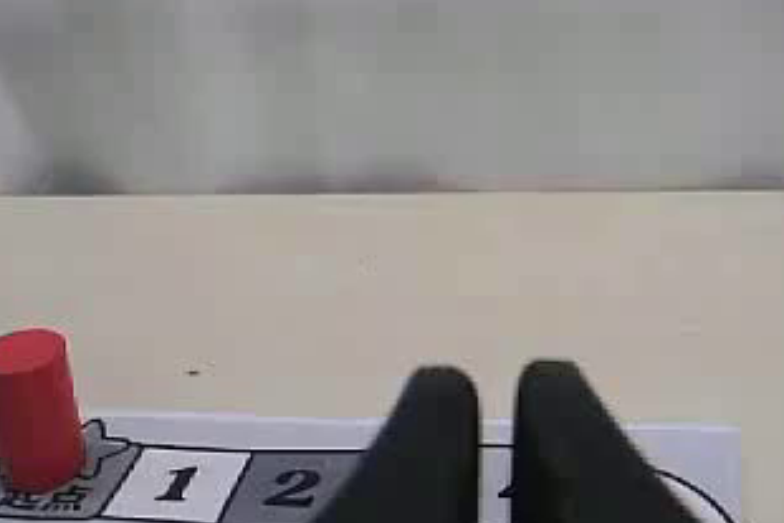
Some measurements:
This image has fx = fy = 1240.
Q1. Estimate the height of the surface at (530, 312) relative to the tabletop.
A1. 0 mm

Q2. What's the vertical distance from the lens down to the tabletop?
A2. 300 mm

